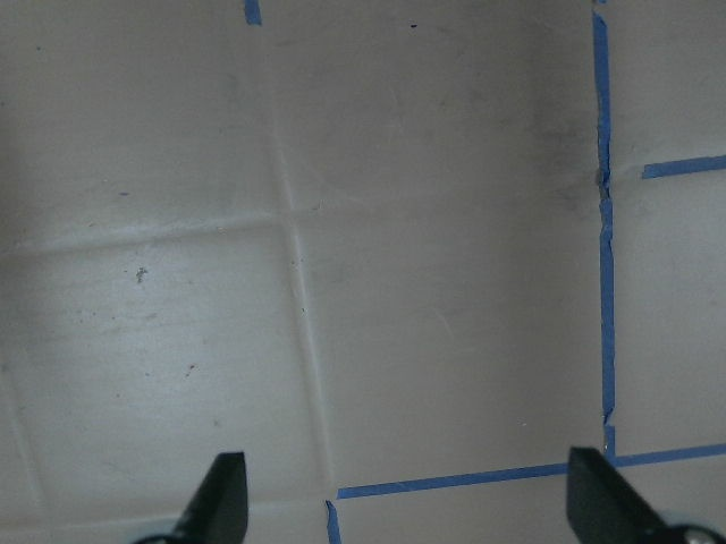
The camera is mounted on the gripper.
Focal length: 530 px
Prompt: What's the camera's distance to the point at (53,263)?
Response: Somewhere near 405mm.

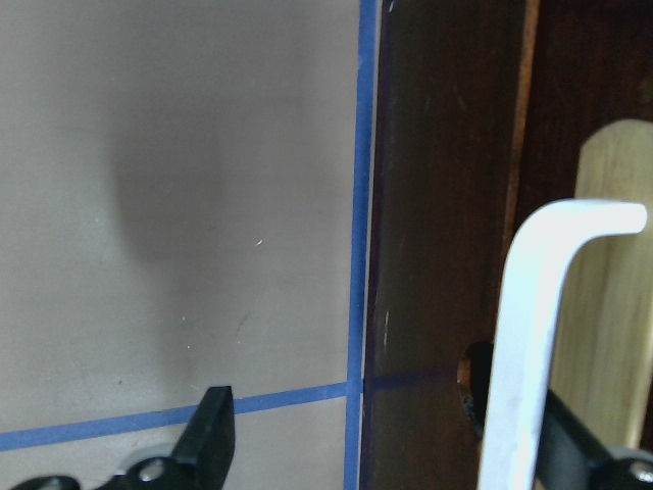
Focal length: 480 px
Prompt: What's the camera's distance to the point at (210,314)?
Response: Somewhere near 264mm.

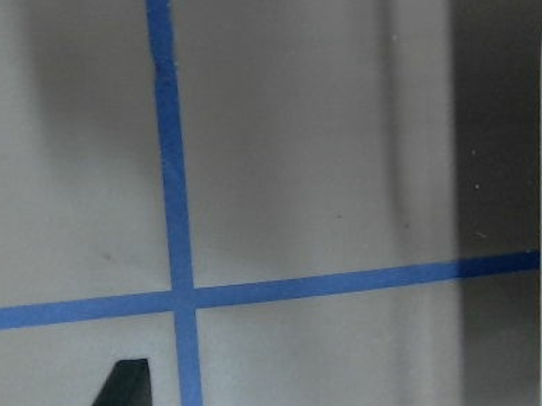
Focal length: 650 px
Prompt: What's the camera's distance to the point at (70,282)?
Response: Somewhere near 300mm.

